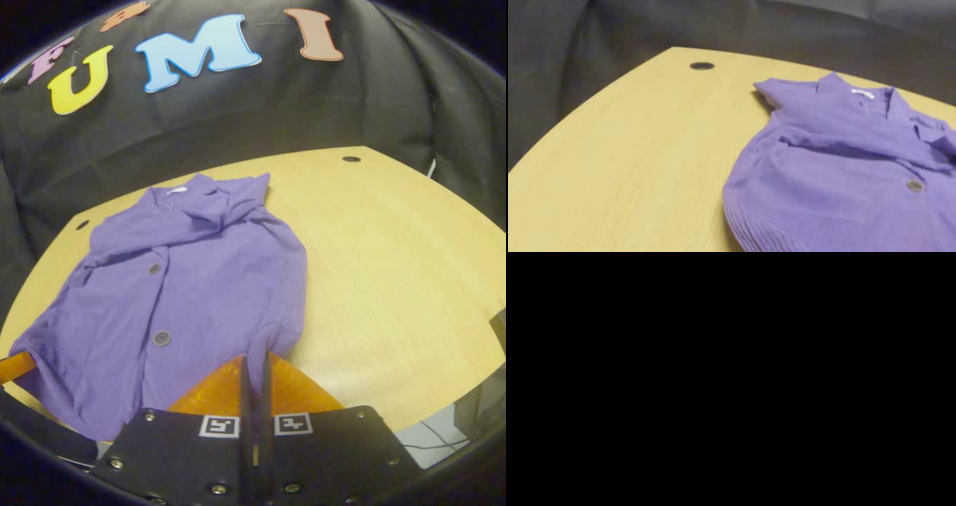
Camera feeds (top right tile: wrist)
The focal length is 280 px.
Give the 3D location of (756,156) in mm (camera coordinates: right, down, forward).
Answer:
(32, 45, 361)

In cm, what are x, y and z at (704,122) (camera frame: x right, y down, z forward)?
(-4.7, -0.8, 46.7)

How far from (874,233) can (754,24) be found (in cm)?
75.6

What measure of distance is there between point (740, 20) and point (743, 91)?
1.223 feet

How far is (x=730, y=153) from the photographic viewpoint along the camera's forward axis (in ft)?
1.277

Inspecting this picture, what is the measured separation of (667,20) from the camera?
0.902m

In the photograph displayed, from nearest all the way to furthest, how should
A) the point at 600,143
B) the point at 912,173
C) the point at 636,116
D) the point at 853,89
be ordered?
the point at 912,173 → the point at 600,143 → the point at 636,116 → the point at 853,89

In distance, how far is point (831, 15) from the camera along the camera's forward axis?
72.6 cm

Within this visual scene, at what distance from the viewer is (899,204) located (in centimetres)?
28.5

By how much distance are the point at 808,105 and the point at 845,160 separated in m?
0.132

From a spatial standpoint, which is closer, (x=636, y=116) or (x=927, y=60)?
(x=636, y=116)

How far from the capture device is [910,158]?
356 mm

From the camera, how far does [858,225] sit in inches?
10.19

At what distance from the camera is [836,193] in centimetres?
29.7

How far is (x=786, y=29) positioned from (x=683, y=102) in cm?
44.9

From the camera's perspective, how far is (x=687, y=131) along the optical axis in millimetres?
440

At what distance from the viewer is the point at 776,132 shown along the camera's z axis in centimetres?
41.0

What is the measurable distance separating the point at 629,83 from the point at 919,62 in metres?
0.801

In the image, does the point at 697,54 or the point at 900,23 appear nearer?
the point at 900,23

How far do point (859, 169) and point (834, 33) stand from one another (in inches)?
22.33

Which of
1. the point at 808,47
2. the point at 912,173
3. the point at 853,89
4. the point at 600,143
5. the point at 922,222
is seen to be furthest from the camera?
the point at 808,47

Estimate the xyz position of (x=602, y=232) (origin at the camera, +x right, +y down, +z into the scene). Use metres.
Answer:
(-0.151, 0.115, 0.260)

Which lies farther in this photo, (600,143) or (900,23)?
(900,23)
